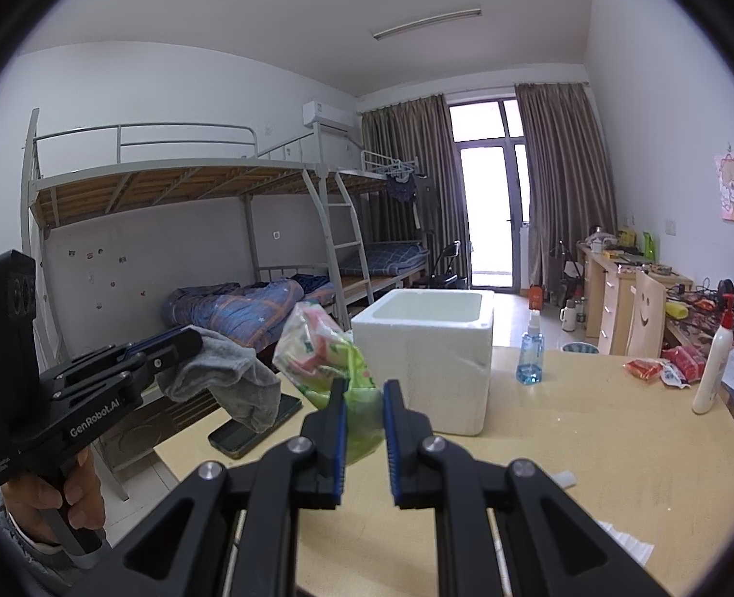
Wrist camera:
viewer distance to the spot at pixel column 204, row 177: 5.1 ft
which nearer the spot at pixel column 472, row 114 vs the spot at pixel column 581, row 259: the spot at pixel column 581, row 259
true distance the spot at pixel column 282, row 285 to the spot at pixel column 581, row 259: 9.6 ft
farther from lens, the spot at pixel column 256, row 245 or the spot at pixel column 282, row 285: the spot at pixel column 256, row 245
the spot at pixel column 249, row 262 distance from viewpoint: 8.8 ft
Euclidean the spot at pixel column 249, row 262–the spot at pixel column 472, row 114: 11.0 ft
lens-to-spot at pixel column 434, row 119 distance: 11.0 ft
